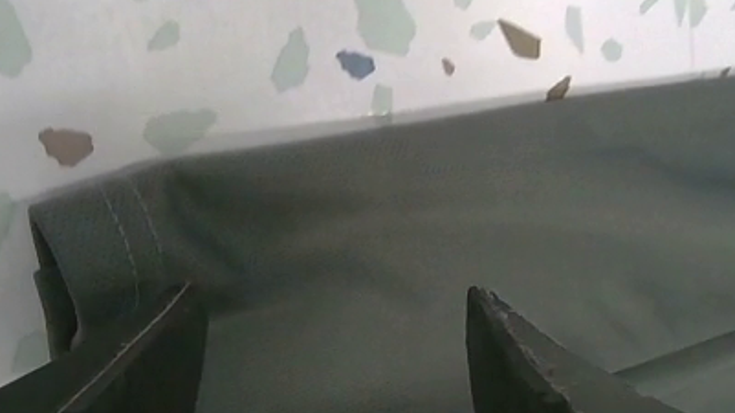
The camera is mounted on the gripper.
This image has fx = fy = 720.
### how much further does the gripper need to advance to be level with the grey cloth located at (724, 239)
8 cm

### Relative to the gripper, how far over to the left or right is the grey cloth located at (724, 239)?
14 cm right

